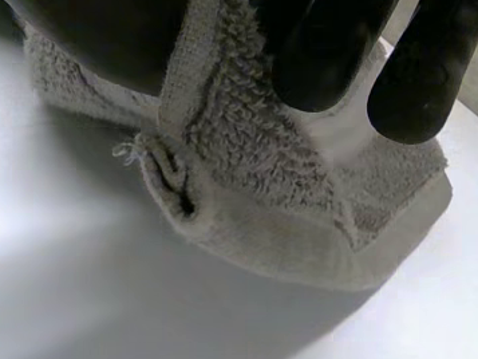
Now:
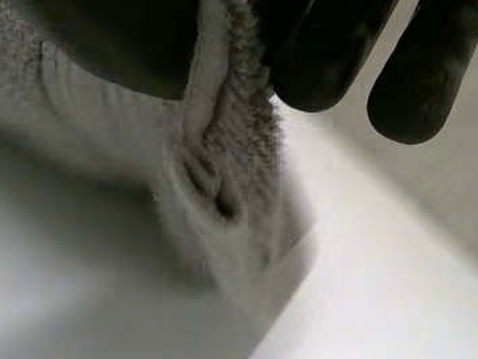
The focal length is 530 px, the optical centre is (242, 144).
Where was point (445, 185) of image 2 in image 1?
out of view
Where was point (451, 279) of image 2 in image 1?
out of view
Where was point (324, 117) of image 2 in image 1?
hidden
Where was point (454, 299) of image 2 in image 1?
out of view
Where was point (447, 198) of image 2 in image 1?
out of view
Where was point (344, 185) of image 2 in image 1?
[465, 138]
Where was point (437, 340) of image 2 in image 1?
out of view
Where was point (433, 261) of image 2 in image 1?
out of view
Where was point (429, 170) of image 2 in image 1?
out of view
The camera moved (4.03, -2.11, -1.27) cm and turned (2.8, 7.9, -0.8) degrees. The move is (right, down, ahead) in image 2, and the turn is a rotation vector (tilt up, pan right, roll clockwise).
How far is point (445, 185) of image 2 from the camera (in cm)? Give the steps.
In image 1: out of view, so can't triangulate
Depth ≈ 65.1 cm
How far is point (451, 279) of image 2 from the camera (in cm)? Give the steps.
In image 1: out of view, so can't triangulate
Depth ≈ 54.5 cm
